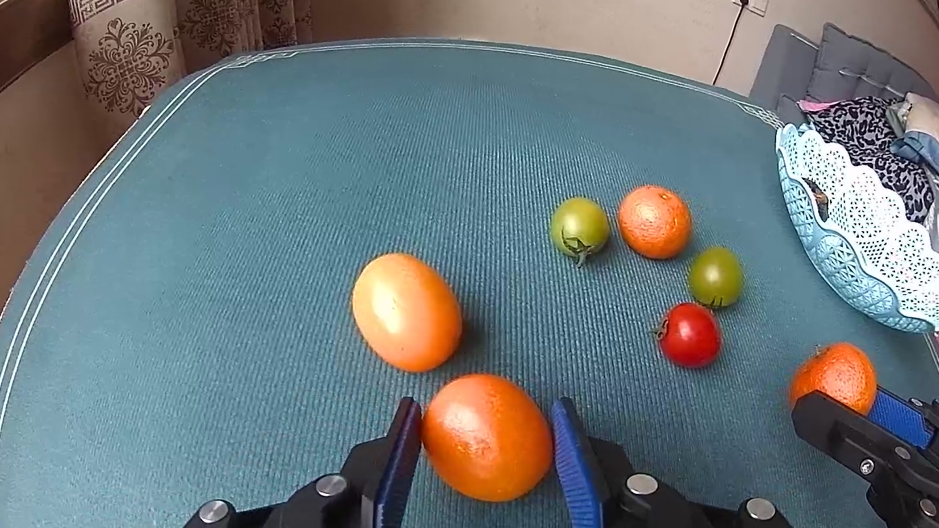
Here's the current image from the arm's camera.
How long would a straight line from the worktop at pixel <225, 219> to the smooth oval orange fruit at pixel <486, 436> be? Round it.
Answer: About 18 centimeters apart.
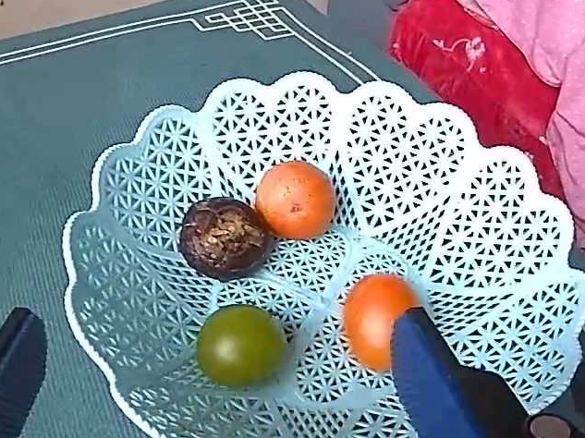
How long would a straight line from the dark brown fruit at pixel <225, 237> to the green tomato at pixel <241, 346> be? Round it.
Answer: About 6 centimeters apart.
